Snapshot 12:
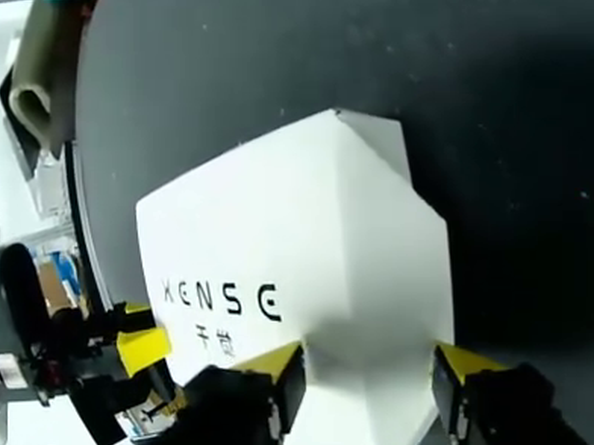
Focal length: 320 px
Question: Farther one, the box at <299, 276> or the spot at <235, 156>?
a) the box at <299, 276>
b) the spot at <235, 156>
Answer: b) the spot at <235, 156>

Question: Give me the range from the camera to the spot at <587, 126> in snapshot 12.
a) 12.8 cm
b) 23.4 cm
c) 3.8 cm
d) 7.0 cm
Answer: d) 7.0 cm

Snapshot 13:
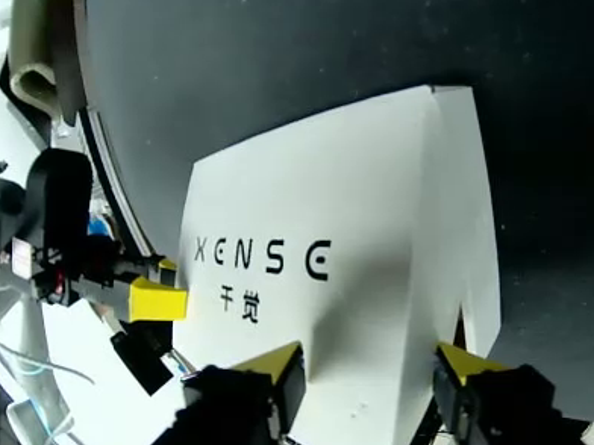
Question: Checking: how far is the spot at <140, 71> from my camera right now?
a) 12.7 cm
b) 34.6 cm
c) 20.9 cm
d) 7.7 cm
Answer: b) 34.6 cm

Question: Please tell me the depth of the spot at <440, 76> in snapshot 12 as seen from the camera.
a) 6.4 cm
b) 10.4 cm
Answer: b) 10.4 cm

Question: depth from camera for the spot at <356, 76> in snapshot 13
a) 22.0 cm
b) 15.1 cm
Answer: b) 15.1 cm

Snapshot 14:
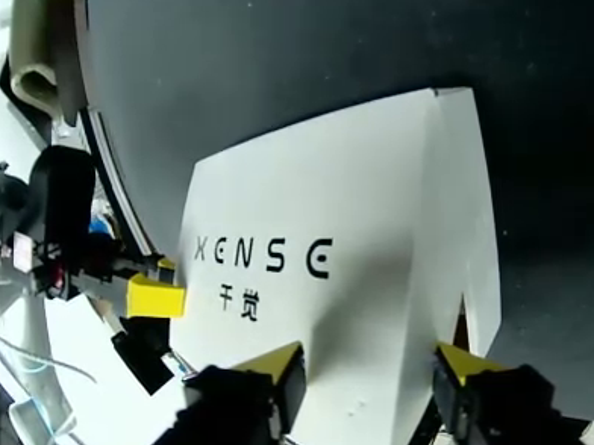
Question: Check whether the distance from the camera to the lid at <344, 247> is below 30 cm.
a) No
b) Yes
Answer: b) Yes

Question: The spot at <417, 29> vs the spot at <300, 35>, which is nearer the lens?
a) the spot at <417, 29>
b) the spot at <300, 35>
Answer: a) the spot at <417, 29>

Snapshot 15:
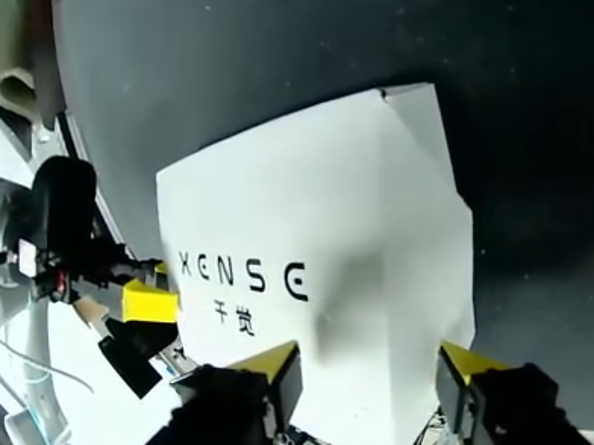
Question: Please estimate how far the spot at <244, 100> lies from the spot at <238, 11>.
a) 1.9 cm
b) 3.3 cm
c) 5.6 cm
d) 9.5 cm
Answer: c) 5.6 cm

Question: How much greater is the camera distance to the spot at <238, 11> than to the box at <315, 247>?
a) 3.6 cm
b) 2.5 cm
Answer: a) 3.6 cm

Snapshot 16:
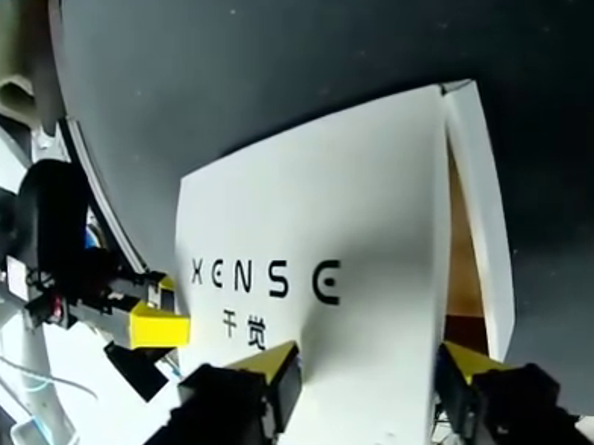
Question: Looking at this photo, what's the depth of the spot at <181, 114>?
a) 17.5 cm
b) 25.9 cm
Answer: b) 25.9 cm

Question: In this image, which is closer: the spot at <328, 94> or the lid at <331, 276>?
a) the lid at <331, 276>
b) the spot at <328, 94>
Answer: a) the lid at <331, 276>

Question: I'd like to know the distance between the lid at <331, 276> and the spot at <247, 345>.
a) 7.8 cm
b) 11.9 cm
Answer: a) 7.8 cm

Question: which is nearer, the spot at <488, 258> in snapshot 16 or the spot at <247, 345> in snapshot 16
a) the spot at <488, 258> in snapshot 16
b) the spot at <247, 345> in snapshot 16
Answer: a) the spot at <488, 258> in snapshot 16

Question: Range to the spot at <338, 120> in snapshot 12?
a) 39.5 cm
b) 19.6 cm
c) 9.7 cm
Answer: c) 9.7 cm

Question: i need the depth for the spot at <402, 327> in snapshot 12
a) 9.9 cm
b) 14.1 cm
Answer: a) 9.9 cm

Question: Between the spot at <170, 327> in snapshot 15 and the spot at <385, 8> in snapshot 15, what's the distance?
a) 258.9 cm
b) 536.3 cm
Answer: a) 258.9 cm

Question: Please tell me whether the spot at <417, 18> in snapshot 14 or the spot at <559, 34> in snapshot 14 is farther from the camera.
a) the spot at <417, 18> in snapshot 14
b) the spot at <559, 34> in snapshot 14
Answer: a) the spot at <417, 18> in snapshot 14

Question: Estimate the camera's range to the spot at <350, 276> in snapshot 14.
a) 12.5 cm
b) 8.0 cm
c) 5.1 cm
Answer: a) 12.5 cm

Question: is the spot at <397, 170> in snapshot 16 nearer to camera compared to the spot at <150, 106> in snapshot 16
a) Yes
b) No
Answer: a) Yes

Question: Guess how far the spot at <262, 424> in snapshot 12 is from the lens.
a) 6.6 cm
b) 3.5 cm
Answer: a) 6.6 cm

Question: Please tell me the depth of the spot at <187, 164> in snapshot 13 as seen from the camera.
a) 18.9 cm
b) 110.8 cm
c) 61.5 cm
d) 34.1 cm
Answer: d) 34.1 cm

